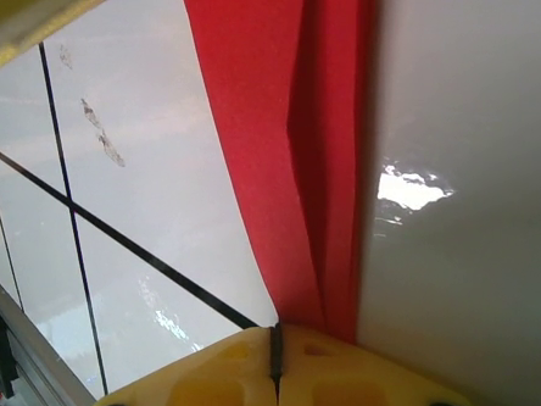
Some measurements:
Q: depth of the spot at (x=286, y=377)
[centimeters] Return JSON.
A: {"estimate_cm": 7.1}
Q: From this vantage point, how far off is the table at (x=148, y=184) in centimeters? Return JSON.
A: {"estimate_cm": 11.9}
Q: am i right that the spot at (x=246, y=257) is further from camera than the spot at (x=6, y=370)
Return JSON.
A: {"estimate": false}
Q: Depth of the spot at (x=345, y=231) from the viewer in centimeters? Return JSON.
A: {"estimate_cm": 7.4}
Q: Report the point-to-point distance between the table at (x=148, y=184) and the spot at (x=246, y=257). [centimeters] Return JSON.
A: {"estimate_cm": 3.6}
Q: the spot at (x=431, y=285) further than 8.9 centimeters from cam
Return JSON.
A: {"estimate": false}
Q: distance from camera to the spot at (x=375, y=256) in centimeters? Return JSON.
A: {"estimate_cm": 7.4}
